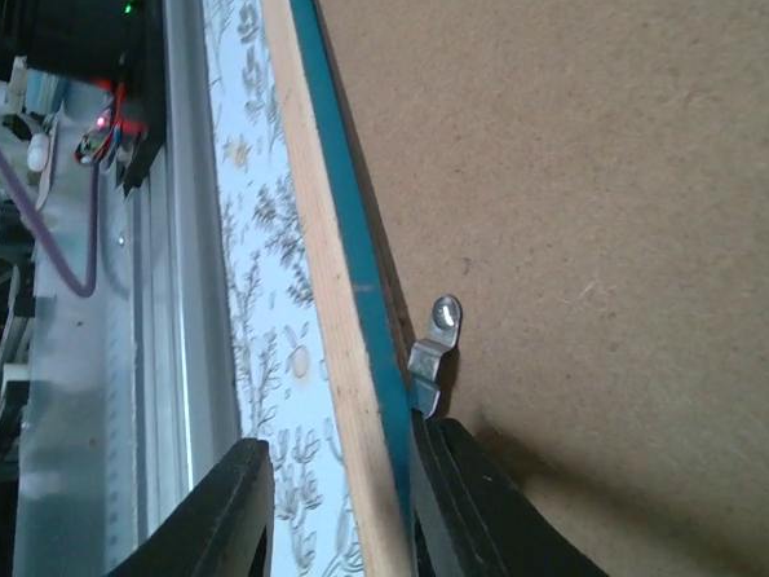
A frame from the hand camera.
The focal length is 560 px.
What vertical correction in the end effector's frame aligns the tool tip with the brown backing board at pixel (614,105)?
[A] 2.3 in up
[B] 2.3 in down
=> A
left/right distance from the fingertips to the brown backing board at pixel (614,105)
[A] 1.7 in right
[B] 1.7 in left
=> A
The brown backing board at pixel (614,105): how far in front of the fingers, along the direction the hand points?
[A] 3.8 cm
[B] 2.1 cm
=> B
